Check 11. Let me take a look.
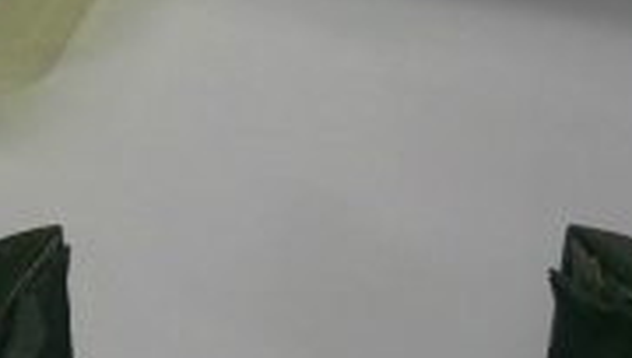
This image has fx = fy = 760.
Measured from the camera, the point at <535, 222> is 18.0 cm away.
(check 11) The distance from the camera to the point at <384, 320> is 17.9 cm.
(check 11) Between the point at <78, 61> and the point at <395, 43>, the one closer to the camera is the point at <395, 43>.
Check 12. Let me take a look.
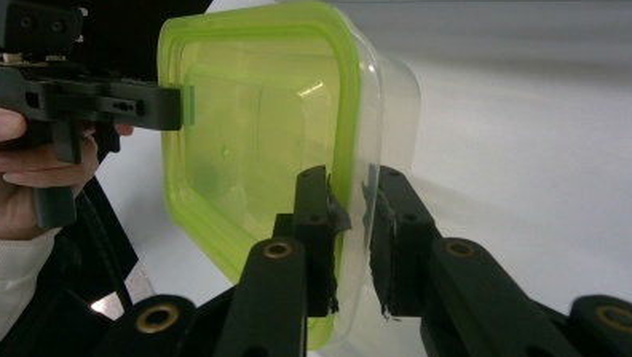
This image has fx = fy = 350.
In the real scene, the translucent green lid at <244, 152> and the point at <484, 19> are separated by 16.1 cm, point to point.
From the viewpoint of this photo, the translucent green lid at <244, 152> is 17.7 cm away.
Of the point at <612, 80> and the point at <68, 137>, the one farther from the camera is the point at <68, 137>.
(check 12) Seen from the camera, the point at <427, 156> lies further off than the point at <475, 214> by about 2.7 cm.
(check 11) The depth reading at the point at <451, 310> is 17.5 cm.
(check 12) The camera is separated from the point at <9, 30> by 19.5 cm.
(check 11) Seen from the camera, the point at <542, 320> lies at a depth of 16.7 cm.
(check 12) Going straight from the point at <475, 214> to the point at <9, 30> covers 26.9 cm.
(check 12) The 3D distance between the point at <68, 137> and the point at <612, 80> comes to 27.0 cm.
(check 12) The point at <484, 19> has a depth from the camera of 20.3 cm.
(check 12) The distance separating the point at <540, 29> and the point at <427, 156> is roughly 8.8 cm.
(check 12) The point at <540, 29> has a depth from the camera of 18.0 cm.
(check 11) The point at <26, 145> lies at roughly 26.1 cm from the camera.
